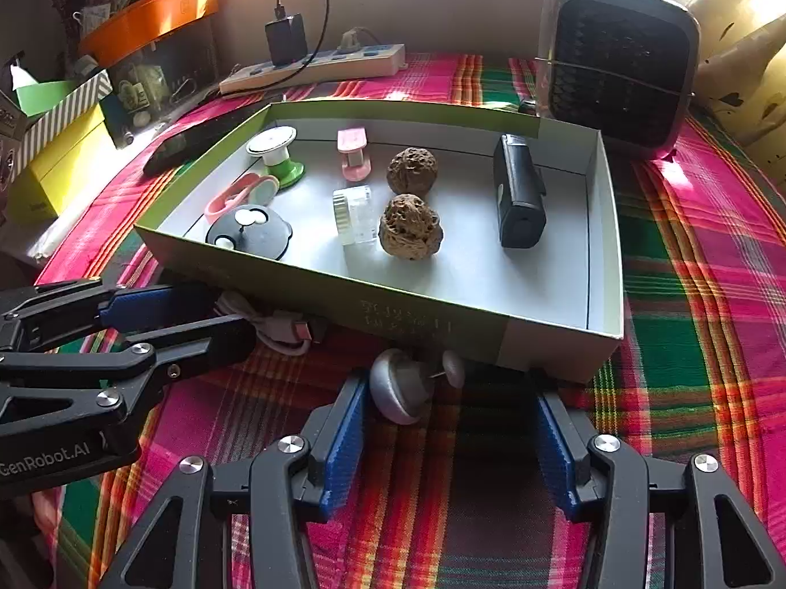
<question>Determine whether the walnut @ [410, 232] is wider than 1 cm.
1. No
2. Yes</question>
<answer>2</answer>
<question>What's the length of the vector from the pink clip @ [356, 165] to the white power strip @ [368, 62]?
1. 12.9 cm
2. 23.2 cm
3. 7.1 cm</question>
<answer>2</answer>
<question>What's farther from the viewpoint: the shallow green-and-white box or the white power strip?
1. the white power strip
2. the shallow green-and-white box</question>
<answer>1</answer>
